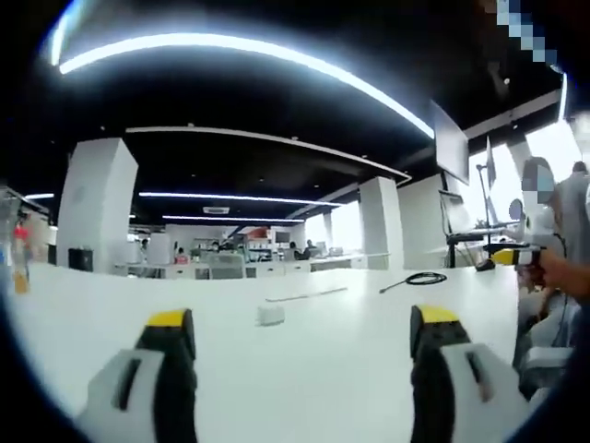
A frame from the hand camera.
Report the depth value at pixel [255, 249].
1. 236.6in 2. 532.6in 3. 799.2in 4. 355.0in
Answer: 1
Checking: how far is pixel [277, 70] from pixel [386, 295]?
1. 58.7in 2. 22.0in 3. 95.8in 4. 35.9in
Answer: 3
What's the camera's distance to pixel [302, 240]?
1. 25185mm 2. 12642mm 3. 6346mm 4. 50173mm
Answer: 3
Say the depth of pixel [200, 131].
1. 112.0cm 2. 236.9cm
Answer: 2
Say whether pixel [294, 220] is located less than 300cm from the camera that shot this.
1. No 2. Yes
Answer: 1
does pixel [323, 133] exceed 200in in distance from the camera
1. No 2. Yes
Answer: 1
